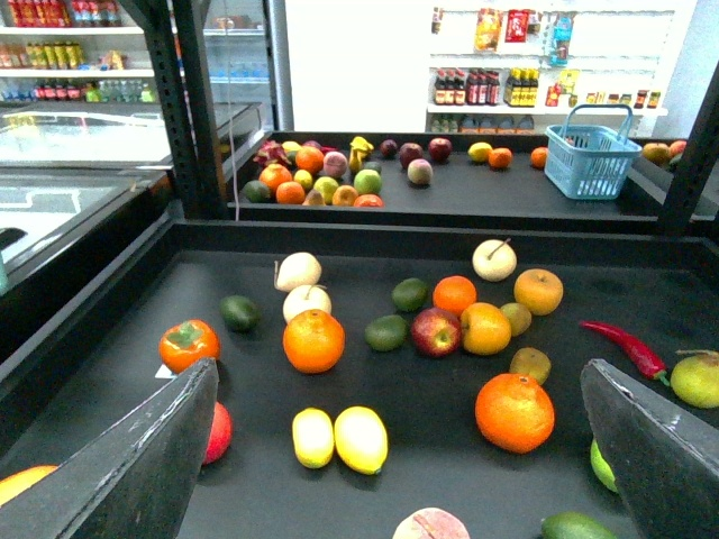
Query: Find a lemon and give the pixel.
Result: 360,437
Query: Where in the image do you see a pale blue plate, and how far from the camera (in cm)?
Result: not found
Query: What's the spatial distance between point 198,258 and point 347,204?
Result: 43.2 centimetres
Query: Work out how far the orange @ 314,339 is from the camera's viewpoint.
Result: 67.5 centimetres
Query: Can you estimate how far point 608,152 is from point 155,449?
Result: 139.0 centimetres
